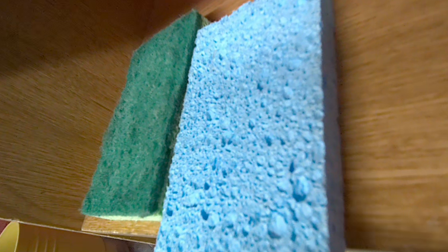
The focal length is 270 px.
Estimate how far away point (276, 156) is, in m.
0.090
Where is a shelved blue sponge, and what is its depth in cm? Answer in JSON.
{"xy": [250, 122], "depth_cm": 10.3}
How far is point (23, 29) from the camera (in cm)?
18.0
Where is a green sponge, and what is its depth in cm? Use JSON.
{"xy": [139, 122], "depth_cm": 15.3}
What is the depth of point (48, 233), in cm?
34.9
